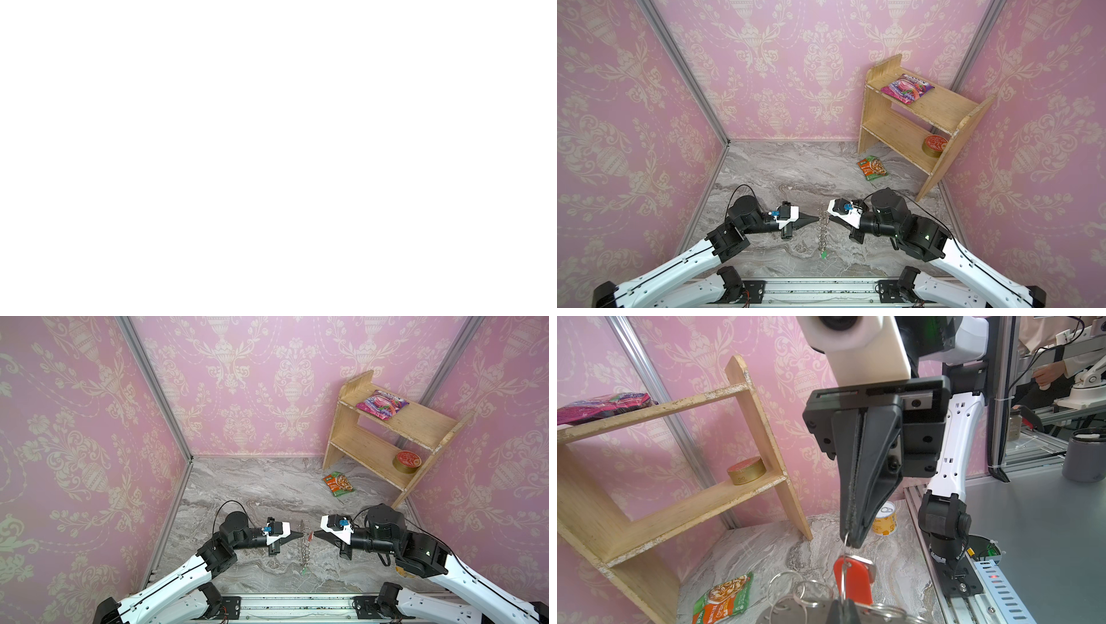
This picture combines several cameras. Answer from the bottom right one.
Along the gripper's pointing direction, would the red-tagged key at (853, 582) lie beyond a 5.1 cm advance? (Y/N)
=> N
